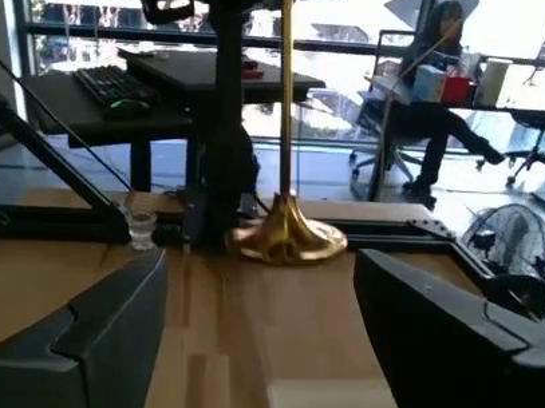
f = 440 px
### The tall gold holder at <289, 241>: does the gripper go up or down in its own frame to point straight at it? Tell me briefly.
The gripper should go down.

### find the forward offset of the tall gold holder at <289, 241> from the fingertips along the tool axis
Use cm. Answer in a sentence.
Depth-wise, along the approach, the tall gold holder at <289, 241> lies in front of the fingers by 11.2 centimetres.

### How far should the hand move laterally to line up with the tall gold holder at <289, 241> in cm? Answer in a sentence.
Centering the tool tip on the tall gold holder at <289, 241> calls for a sideways translation of 2.2 centimetres right.

